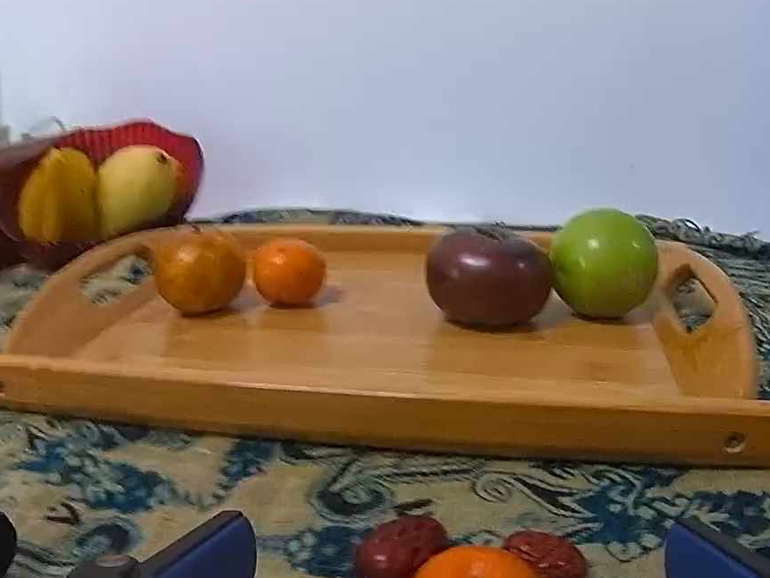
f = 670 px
Query: If the green apple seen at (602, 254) stays put, which way does the wooden tray seen at (368, 347) go to reach it, right or left?
1) right
2) left
Result: 1
Query: With the gripper fingers opening to 100mm, is the green apple too wide to fit between them?
1) No
2) Yes
Result: 1
Query: Vertically in the image, from the green apple to the wooden tray seen at (368, 347): up or down?
1) down
2) up
Result: 1
